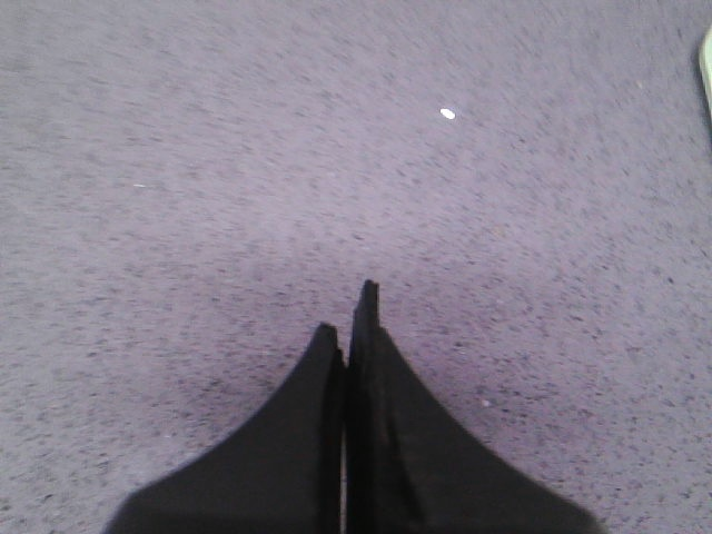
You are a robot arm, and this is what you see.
[INFO] the spot at 369,65 z-depth: 36.3 centimetres
[INFO] closer: the spot at 426,198 or the spot at 303,511: the spot at 303,511
[INFO] camera-to-spot at 402,200 distance: 32.8 centimetres
[INFO] depth of the spot at 152,308: 30.2 centimetres
[INFO] the spot at 396,176 camera distance: 33.4 centimetres
[INFO] viewer distance to the spot at 587,53: 37.1 centimetres
